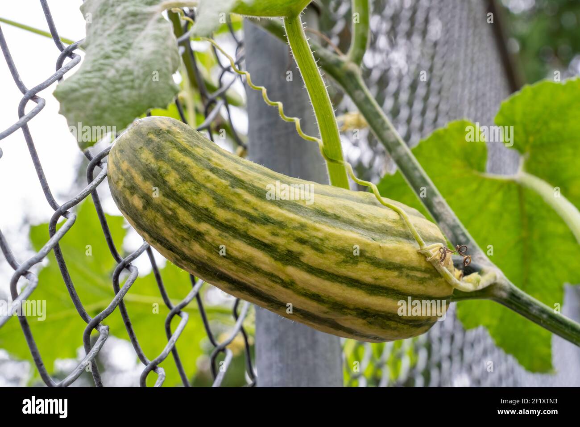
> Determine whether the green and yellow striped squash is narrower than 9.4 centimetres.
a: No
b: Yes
b
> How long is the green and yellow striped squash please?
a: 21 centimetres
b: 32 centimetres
a
